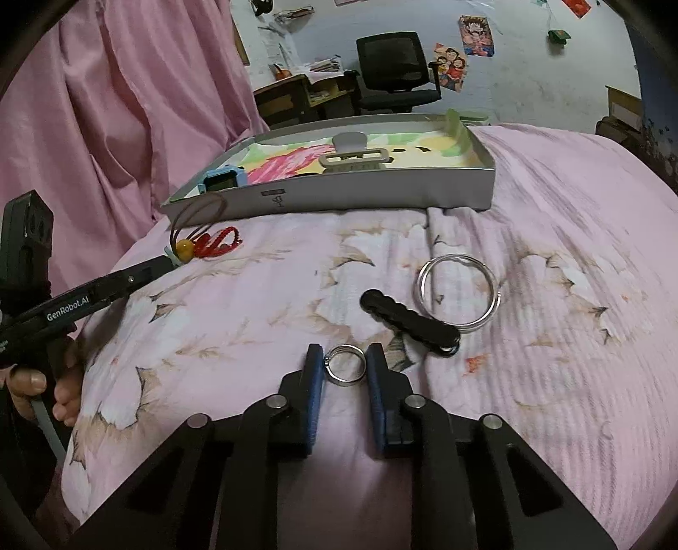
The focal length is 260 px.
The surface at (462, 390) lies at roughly 91mm from the camera.
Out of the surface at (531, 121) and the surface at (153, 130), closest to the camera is the surface at (153, 130).
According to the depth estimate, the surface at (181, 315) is 127mm from the camera.
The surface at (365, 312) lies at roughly 131mm from the camera.
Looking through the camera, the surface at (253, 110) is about 833mm away.
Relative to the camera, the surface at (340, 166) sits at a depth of 198mm.
